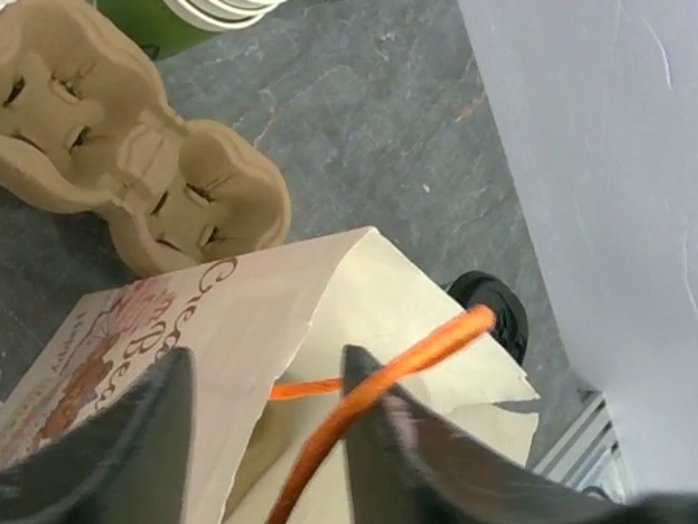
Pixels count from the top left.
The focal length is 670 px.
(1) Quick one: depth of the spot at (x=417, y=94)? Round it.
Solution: The spot at (x=417, y=94) sits about 0.67 m away.
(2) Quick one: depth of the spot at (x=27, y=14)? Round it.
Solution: The spot at (x=27, y=14) sits about 0.34 m away.
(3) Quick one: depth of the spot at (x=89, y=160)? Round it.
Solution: The spot at (x=89, y=160) sits about 0.38 m away.
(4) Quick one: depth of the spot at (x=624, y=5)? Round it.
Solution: The spot at (x=624, y=5) sits about 0.68 m away.
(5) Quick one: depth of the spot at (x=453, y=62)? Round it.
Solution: The spot at (x=453, y=62) sits about 0.72 m away.
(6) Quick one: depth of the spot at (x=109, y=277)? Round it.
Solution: The spot at (x=109, y=277) sits about 0.43 m away.
